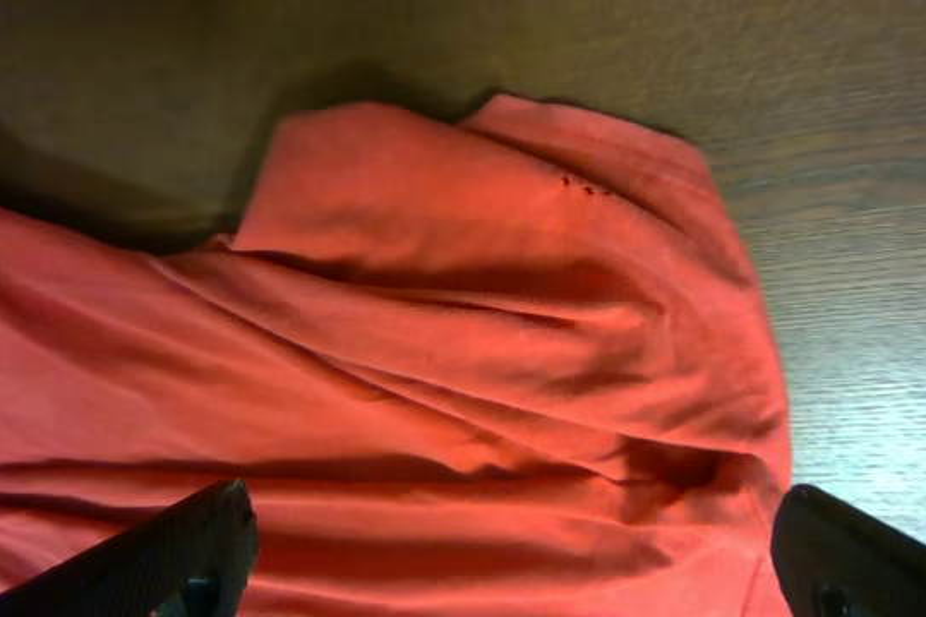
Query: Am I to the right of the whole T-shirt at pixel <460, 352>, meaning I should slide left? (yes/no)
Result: yes
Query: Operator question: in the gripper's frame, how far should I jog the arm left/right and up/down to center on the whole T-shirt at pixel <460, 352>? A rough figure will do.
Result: Move 0.02 meters to the left and 0.04 meters down.
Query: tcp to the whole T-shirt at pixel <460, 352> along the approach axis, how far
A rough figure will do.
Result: 0.13 meters along the approach axis.
